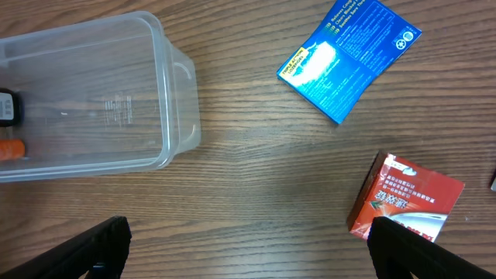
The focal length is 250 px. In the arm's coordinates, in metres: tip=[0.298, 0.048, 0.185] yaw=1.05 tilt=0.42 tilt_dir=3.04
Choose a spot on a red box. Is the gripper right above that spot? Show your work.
Red box: pixel (408, 194)
Spot straight below the gripper: (276, 161)
Error right in the picture ~ 0.123 m
Error up in the picture ~ -0.020 m
Picture right, in the arm's axes = (cos(yaw), sin(yaw)) = (cos(1.05), sin(1.05)) = (0.498, 0.867)
Picture up, in the arm's axes = (-sin(yaw), cos(yaw)) = (-0.867, 0.498)
Move = error right * picture right + error up * picture up = 0.123 * (0.498, 0.867) + (-0.020) * (-0.867, 0.498) = (0.079, 0.097) m
New position = tip + move = (0.298, 0.048) + (0.079, 0.097) = (0.377, 0.145) m
Length of the move = sqrt(0.079**2 + 0.097**2) = 0.125 m
Lined up (within 0.02 m)? 0.125 >= 0.02, so no
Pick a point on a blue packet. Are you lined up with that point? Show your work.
Blue packet: pixel (362, 37)
Spot straight below the gripper: (276, 161)
Error right in the picture ~ 0.080 m
Error up in the picture ~ 0.124 m
Picture right, in the arm's axes = (cos(yaw), sin(yaw)) = (cos(1.05), sin(1.05)) = (0.498, 0.867)
Picture up, in the arm's axes = (-sin(yaw), cos(yaw)) = (-0.867, 0.498)
Move = error right * picture right + error up * picture up = 0.080 * (0.498, 0.867) + 0.124 * (-0.867, 0.498) = (-0.068, 0.131) m
New position = tip + move = (0.298, 0.048) + (-0.068, 0.131) = (0.230, 0.179) m
Length of the move = sqrt((-0.068)**2 + 0.131**2) = 0.148 m
Lined up (within 0.02 m)? 0.148 >= 0.02, so no
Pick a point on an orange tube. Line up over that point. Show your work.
Orange tube: pixel (12, 148)
Spot straight below the gripper: (276, 161)
Error right in the picture ~ -0.354 m
Error up in the picture ~ 0.008 m
Picture right, in the arm's axes = (cos(yaw), sin(yaw)) = (cos(1.05), sin(1.05)) = (0.498, 0.867)
Picture up, in the arm's axes = (-sin(yaw), cos(yaw)) = (-0.867, 0.498)
Move = error right * picture right + error up * picture up = -0.354 * (0.498, 0.867) + 0.008 * (-0.867, 0.498) = (-0.183, -0.303) m
New position = tip + move = (0.298, 0.048) + (-0.183, -0.303) = (0.115, -0.255) m
Length of the move = sqrt((-0.183)**2 + (-0.303)**2) = 0.354 m
Already lined up (within 0.02 m)? 0.354 >= 0.02, so no
